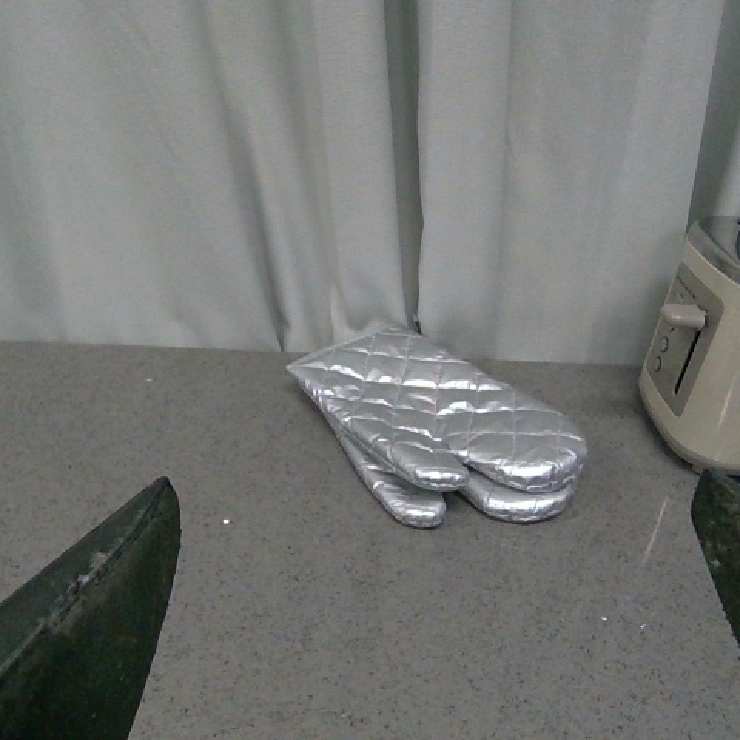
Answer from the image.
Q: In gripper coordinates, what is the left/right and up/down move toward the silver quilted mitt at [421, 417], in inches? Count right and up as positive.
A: (1.4, -9.0)
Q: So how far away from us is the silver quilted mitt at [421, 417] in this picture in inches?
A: 21.1
